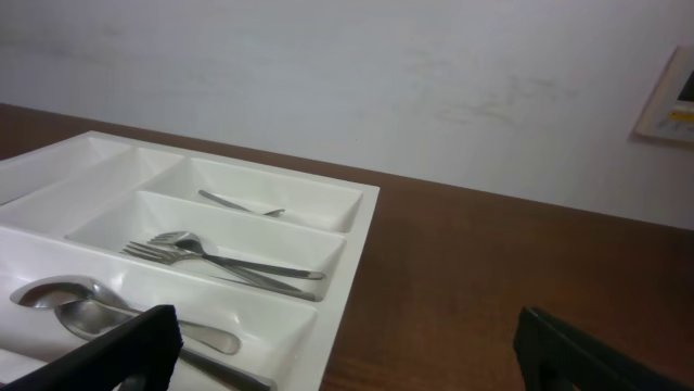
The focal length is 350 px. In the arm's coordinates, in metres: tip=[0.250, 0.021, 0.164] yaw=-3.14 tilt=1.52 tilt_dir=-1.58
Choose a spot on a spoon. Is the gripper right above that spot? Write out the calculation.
Spoon: pixel (56, 291)
Where the gripper would land: below the image
Error right in the image ≈ -0.219 m
Error up in the image ≈ 0.146 m
Image right, in the arm's axes = (cos(yaw), sin(yaw)) = (cos(-3.14), sin(-3.14)) = (-1.000, -0.002)
Image up, in the arm's axes = (-sin(yaw), cos(yaw)) = (0.002, -1.000)
Move = error right × image right + error up × image up = -0.219 × (-1.000, -0.002) + 0.146 × (0.002, -1.000) = (0.219, -0.146) m
Target = tip + move = (0.250, 0.021) + (0.219, -0.146) = (0.469, -0.125) m
Length of the move = √(0.219² + (-0.146)²) = 0.263 m
Lined up (within 0.02 m)? 0.263 ≥ 0.02, so no
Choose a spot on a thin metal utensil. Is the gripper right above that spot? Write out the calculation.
Thin metal utensil: pixel (203, 193)
Where the gripper would land: below the image
Error right in the image ≈ -0.176 m
Error up in the image ≈ 0.360 m
Image right, in the arm's axes = (cos(yaw), sin(yaw)) = (cos(-3.14), sin(-3.14)) = (-1.000, -0.002)
Image up, in the arm's axes = (-sin(yaw), cos(yaw)) = (0.002, -1.000)
Move = error right × image right + error up × image up = -0.176 × (-1.000, -0.002) + 0.360 × (0.002, -1.000) = (0.177, -0.360) m
Target = tip + move = (0.250, 0.021) + (0.177, -0.360) = (0.427, -0.339) m
Length of the move = √(0.177² + (-0.360)²) = 0.401 m
Lined up (within 0.02 m)? 0.401 ≥ 0.02, so no
